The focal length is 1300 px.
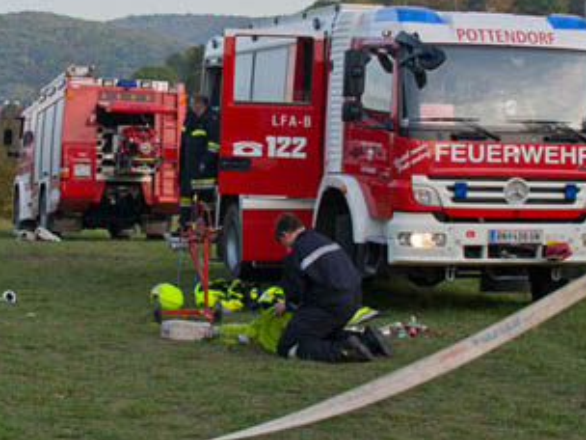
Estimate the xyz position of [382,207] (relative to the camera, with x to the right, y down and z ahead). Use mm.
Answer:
(913, -130, 13473)

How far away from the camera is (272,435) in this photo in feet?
24.0

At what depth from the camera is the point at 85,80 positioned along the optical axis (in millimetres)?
26122

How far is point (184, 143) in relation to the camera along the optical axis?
55.8 feet

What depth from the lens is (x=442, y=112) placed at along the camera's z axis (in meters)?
13.2

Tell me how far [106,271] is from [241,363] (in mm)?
8746

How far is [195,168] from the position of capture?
1654 centimetres

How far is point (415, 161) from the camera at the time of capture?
13013 mm

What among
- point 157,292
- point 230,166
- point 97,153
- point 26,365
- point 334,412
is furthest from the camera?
point 97,153

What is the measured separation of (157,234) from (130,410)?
19.7 metres

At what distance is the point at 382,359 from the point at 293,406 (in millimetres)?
2356

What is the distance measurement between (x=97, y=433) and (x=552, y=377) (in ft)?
13.7

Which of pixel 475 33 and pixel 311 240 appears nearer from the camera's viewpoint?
pixel 311 240

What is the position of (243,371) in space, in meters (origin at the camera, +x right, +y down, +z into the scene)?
(-0.38, 1.15, 9.92)

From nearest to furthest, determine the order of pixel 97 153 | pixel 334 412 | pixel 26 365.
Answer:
1. pixel 334 412
2. pixel 26 365
3. pixel 97 153

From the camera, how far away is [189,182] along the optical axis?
16831mm

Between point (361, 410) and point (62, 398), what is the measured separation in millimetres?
1928

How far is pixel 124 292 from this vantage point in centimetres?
1590

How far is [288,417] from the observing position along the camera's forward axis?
7.15m

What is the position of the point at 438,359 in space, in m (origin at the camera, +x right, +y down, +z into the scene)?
(0.83, 0.80, 7.57)

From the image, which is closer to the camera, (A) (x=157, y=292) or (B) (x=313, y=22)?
(A) (x=157, y=292)

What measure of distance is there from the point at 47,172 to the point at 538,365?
59.6ft

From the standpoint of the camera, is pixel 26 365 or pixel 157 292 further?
pixel 157 292
